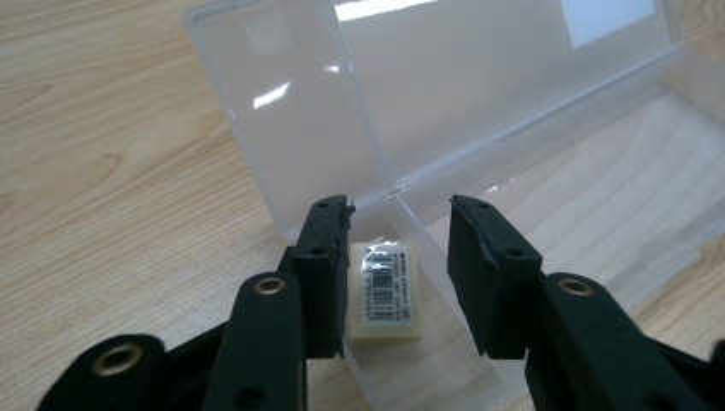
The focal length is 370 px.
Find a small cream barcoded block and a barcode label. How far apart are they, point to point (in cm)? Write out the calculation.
Small cream barcoded block: pixel (383, 305), depth ≈ 11.9 cm
Barcode label: pixel (385, 278), depth ≈ 12.2 cm
Difference in the image plane ≈ 0.8 cm
Depth difference = 12.2 - 11.9 = 0.3 cm
Total distance = √(difference in the image plane² + depth difference²) = √(0.8² + 0.3²) = 0.9 cm
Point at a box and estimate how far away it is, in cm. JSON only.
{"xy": [537, 107], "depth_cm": 15.7}
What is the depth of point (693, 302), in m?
0.13
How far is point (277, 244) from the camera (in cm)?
14.3
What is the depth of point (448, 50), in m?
0.14
